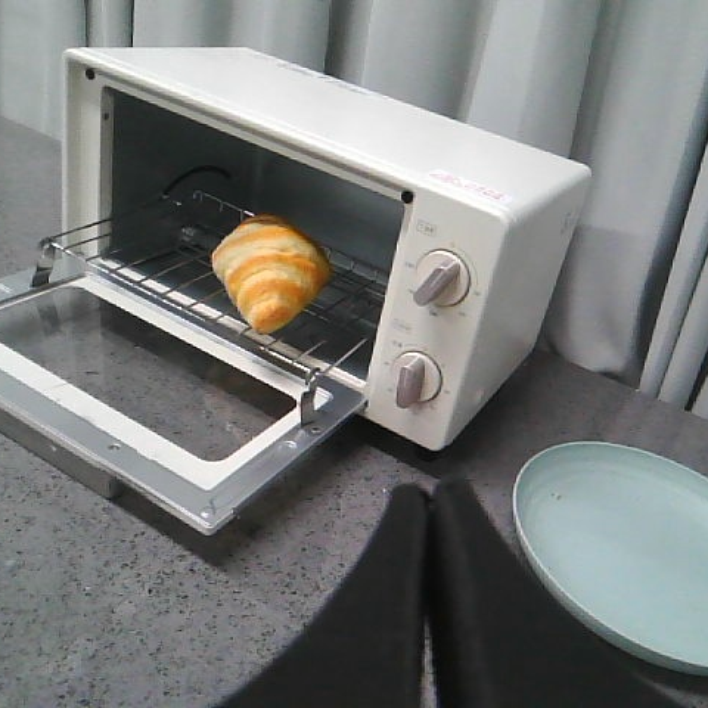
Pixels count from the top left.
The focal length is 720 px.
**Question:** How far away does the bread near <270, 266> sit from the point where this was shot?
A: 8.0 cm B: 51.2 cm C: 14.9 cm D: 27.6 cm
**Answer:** B

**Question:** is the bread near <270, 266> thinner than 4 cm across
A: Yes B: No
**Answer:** B

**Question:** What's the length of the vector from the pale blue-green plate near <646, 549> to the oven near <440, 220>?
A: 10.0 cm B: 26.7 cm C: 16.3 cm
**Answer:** B

